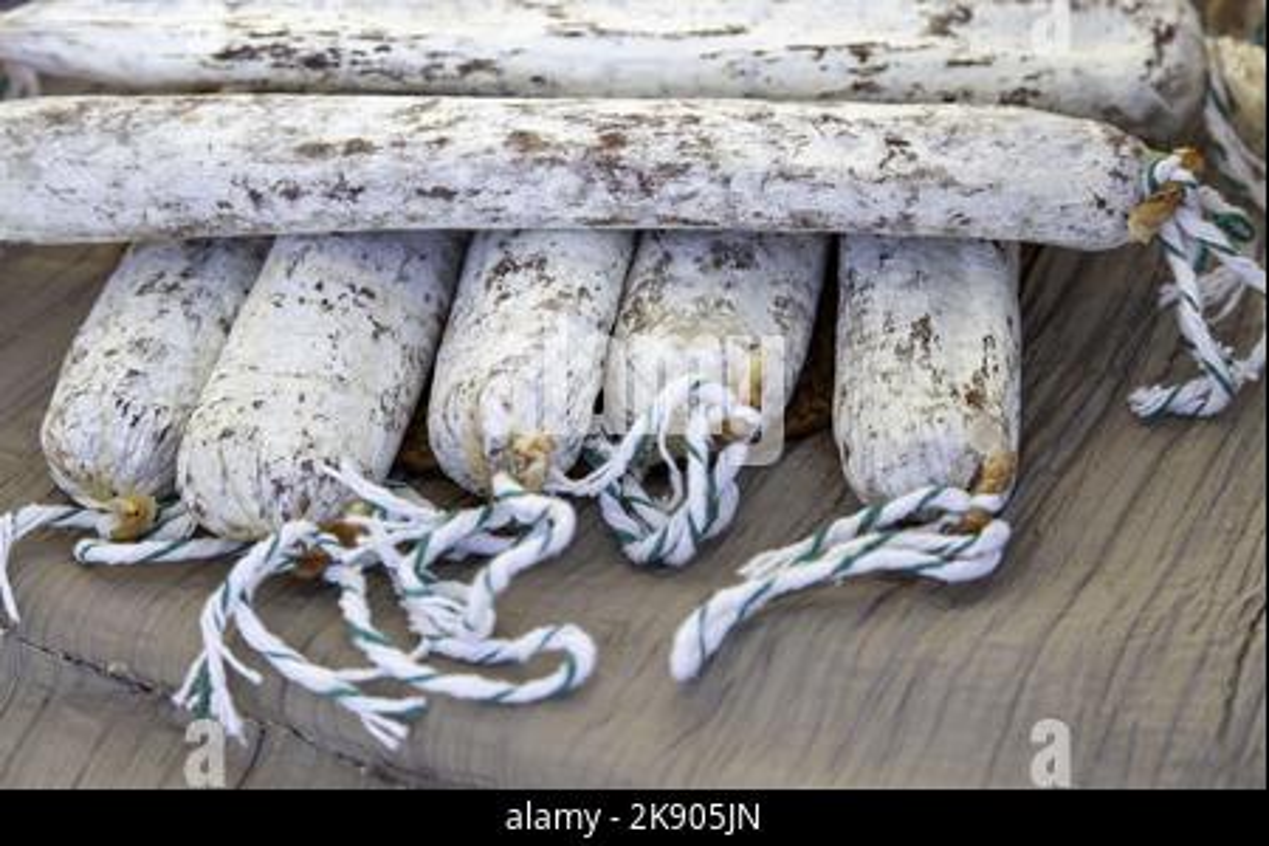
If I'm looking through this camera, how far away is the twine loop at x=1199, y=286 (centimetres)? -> 73.0 centimetres
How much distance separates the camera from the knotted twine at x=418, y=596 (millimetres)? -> 634 millimetres
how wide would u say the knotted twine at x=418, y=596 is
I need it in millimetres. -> 87 millimetres
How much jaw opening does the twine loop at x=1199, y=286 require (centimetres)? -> 2.5 centimetres
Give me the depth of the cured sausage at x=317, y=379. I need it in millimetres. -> 673 millimetres
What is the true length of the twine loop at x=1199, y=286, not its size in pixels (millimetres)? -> 66 millimetres
